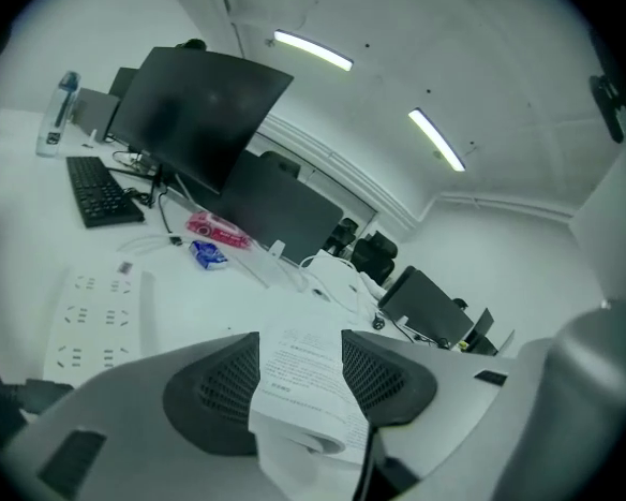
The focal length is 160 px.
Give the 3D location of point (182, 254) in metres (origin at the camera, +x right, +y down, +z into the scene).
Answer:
(-0.252, 0.007, 0.260)

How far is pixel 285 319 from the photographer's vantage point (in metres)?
0.30

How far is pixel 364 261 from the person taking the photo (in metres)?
1.55

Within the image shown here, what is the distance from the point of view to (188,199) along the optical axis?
1.492 feet

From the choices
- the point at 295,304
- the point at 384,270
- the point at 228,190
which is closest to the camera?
the point at 295,304

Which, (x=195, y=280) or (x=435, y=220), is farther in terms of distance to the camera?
(x=435, y=220)

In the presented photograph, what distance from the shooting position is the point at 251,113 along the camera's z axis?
306 mm

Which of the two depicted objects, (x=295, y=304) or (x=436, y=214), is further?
(x=436, y=214)

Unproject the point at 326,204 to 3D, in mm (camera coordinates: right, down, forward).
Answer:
(44, -148, 509)

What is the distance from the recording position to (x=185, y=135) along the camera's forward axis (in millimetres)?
305

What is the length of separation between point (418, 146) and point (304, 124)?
2287 mm

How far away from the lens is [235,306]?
0.809 ft

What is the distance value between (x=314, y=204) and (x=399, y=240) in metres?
3.92

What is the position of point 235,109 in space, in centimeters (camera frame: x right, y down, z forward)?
(-18.5, -34.8, 29.9)

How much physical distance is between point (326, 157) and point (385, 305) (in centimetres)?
303.7

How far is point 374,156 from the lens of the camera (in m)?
2.88

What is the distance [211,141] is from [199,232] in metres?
0.24

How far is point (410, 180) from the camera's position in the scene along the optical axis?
3038 millimetres

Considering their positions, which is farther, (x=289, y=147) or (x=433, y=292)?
(x=289, y=147)

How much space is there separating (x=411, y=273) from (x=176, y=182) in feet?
3.15

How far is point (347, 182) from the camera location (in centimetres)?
329.9

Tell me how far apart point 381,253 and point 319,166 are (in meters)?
2.56

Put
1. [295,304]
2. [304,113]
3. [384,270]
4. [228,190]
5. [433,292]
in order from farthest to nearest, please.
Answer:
[304,113]
[384,270]
[433,292]
[228,190]
[295,304]
